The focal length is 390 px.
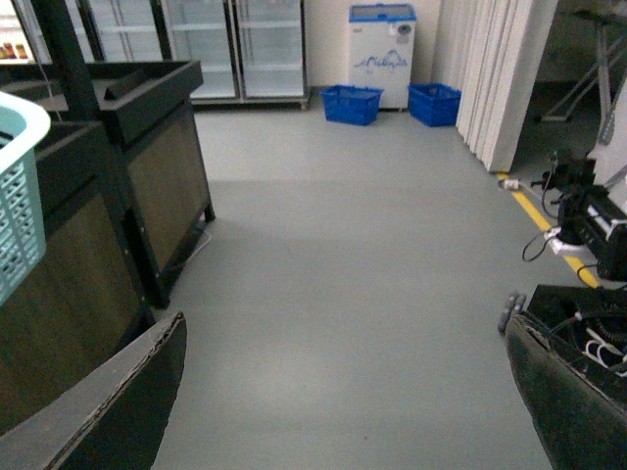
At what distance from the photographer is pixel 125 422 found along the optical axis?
73mm

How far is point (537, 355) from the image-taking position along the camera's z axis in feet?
0.282

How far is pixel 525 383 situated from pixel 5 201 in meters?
0.430

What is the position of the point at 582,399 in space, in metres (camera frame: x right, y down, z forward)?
(0.052, 0.031, 0.074)

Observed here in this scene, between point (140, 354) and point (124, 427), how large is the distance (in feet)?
0.044

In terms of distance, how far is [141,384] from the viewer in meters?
0.077

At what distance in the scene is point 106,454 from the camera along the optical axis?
0.068 meters

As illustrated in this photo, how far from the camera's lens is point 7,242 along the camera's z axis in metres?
0.370

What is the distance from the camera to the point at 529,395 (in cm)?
8.9

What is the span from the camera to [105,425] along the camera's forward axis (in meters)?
0.067

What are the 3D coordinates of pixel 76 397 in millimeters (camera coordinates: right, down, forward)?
(-42, 28, 69)

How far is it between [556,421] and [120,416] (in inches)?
3.44

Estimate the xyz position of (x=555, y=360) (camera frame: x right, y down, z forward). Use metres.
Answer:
(0.050, 0.025, 0.080)

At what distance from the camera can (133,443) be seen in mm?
76

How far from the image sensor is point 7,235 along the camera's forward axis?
36.7 cm
